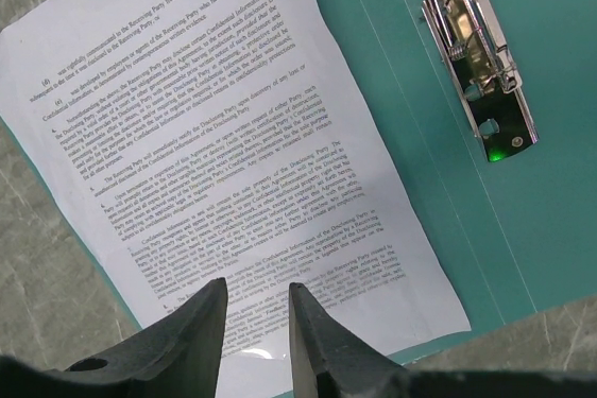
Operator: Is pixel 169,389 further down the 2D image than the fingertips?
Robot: Yes
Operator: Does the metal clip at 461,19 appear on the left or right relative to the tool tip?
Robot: Right
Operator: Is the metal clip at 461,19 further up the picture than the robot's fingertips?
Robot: Yes
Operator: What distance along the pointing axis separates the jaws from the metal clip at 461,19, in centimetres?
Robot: 14.8 cm
